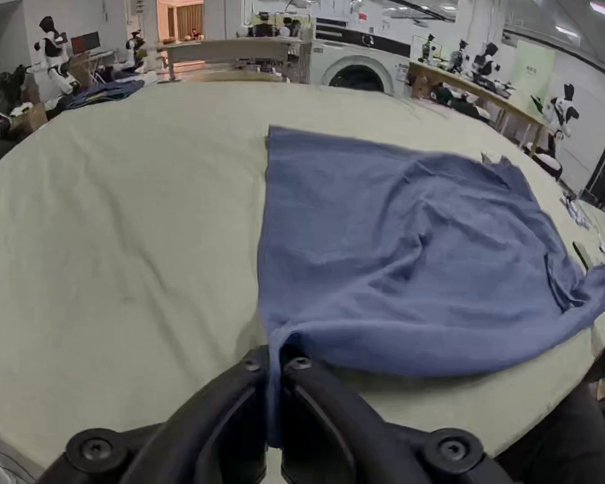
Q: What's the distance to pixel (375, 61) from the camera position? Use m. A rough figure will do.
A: Depth: 1.14 m.
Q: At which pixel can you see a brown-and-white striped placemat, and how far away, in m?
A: I don't see a brown-and-white striped placemat.
